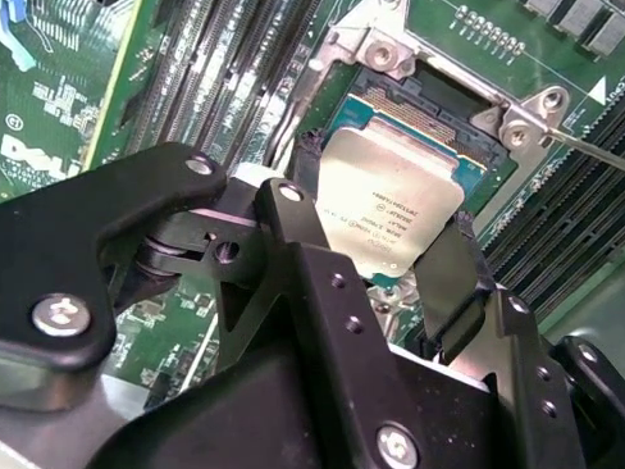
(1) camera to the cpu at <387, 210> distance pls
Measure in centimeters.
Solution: About 14.7 centimeters.
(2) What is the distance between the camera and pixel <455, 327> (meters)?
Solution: About 0.127 meters.
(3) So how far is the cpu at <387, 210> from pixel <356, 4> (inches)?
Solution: About 2.2 inches.
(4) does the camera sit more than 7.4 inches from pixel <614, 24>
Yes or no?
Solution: No.
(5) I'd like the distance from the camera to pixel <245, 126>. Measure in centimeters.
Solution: About 15.3 centimeters.
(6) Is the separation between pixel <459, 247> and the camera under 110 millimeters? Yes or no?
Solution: No.
